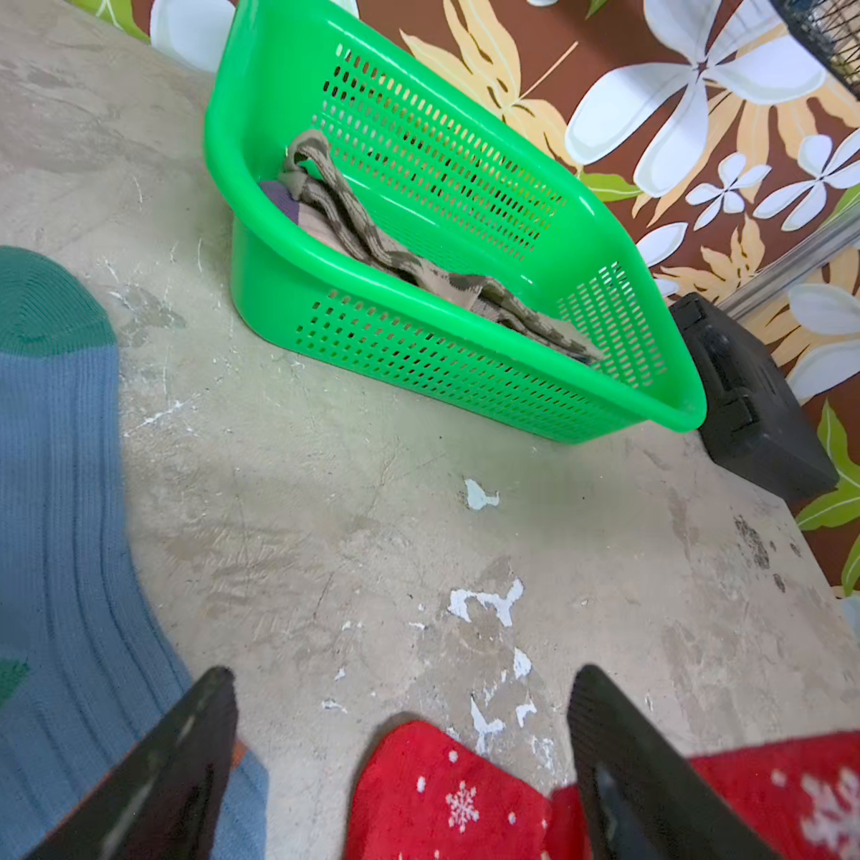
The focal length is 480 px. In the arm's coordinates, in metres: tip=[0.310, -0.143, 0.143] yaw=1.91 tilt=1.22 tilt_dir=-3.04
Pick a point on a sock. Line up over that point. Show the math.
Sock: pixel (16, 670)
Going straight down, the gripper lands at: (224, 763)
Offset right in the picture ≈ -0.075 m
Offset up in the picture ≈ 0.020 m
Picture right, in the arm's axes = (cos(yaw), sin(yaw)) = (cos(1.91), sin(1.91)) = (-0.333, 0.943)
Picture up, in the arm's axes = (-sin(yaw), cos(yaw)) = (-0.943, -0.333)
Move = offset right × picture right + offset up × picture up = -0.075 × (-0.333, 0.943) + 0.020 × (-0.943, -0.333) = (0.006, -0.077) m
Target = tip + move = (0.310, -0.143) + (0.006, -0.077) = (0.316, -0.220) m
Distance to move = √(0.006² + (-0.077)²) = 0.077 m
Lined up already (within 0.02 m)? 0.077 ≥ 0.02, so no
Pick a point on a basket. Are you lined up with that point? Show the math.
Basket: pixel (451, 180)
Going straight down, the gripper lands at: (224, 763)
Offset right in the picture ≈ 0.086 m
Offset up in the picture ≈ 0.403 m
Picture right, in the arm's axes = (cos(yaw), sin(yaw)) = (cos(1.91), sin(1.91)) = (-0.333, 0.943)
Picture up, in the arm's axes = (-sin(yaw), cos(yaw)) = (-0.943, -0.333)
Move = offset right × picture right + offset up × picture up = 0.086 × (-0.333, 0.943) + 0.403 × (-0.943, -0.333) = (-0.409, -0.053) m
Target = tip + move = (0.310, -0.143) + (-0.409, -0.053) = (-0.099, -0.196) m
Distance to move = √((-0.409)² + (-0.053)²) = 0.412 m
Lined up (within 0.02 m)? 0.412 ≥ 0.02, so no
